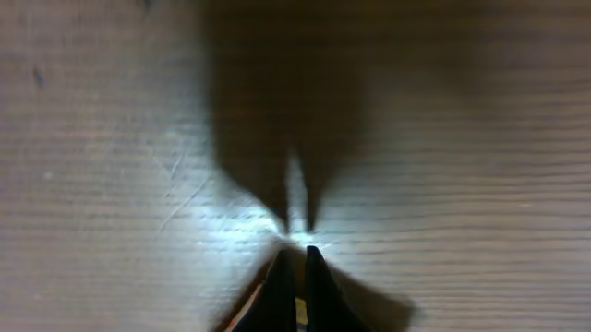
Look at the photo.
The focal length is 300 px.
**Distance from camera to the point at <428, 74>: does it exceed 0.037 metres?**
yep

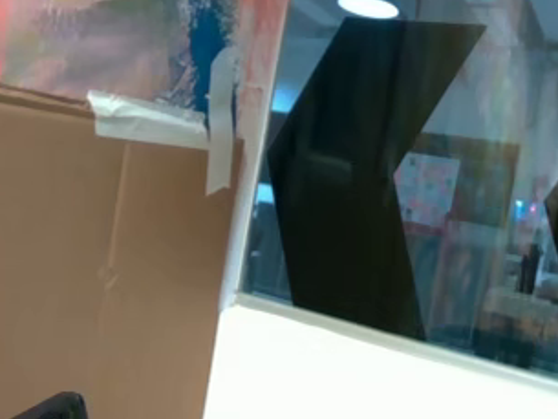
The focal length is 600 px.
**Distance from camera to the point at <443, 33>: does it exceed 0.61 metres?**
yep

